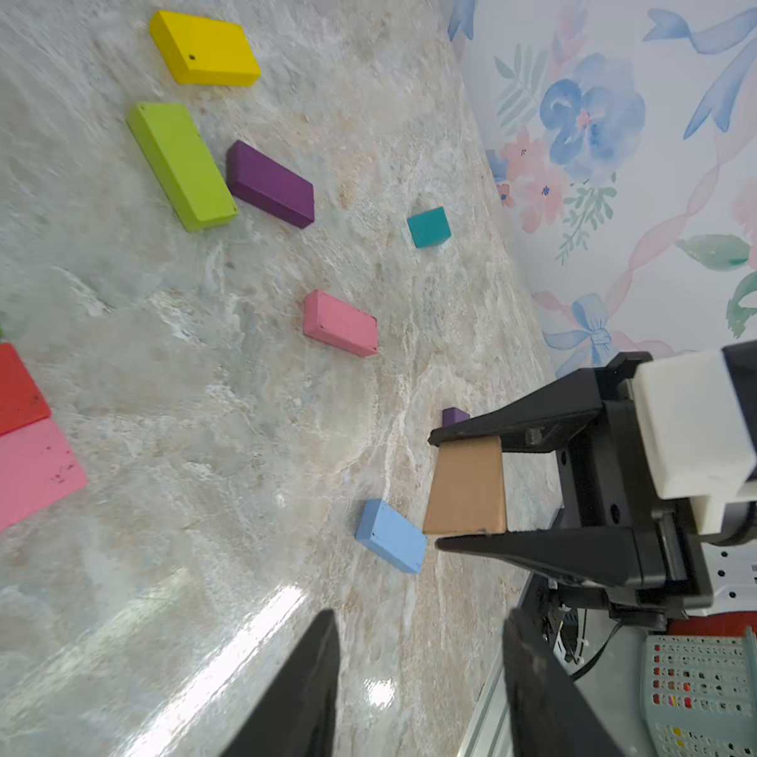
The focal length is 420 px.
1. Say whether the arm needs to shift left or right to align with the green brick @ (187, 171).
left
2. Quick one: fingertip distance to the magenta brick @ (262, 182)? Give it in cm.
26.9
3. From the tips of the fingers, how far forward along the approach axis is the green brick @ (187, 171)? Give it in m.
0.195
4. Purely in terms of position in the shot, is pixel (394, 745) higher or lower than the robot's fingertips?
lower
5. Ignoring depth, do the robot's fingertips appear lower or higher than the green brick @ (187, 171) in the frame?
lower
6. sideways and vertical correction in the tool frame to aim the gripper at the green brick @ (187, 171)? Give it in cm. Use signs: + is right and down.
-13.0, -8.1
